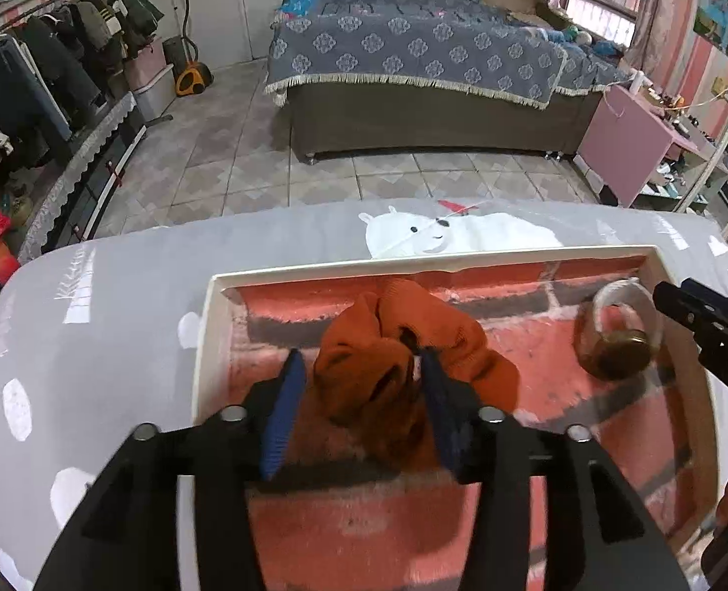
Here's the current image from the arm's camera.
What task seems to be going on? The gripper seems to be picking up or handling a piece of rust-orange cloth.
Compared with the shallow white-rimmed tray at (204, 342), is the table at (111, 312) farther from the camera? Yep
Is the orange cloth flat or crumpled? Crumpled and bunched up
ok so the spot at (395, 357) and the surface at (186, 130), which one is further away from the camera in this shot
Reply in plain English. The surface at (186, 130) is the farther one.
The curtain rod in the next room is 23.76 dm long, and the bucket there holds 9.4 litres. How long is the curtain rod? 23.76 dm
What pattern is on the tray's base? Brick
